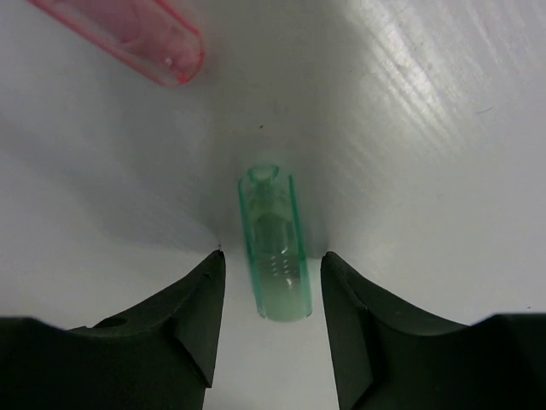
If the arm adds an item to the right end of the row formed by the pink stub at <142, 32> and the green stub at <274, 237>, which one does it go next to, the green stub at <274, 237> or the pink stub at <142, 32>?
the green stub
From the camera's view, is it untrue that the pink stub at <142, 32> is not to the right of the green stub at <274, 237>?
no
Is the sign of range_to(the green stub at <274, 237>) minus range_to(the pink stub at <142, 32>) negative or positive?
positive
If a waterline drawn on the image rose steadily from its bottom edge, which of the green stub at <274, 237> or the pink stub at <142, 32> would it reach first?
the green stub
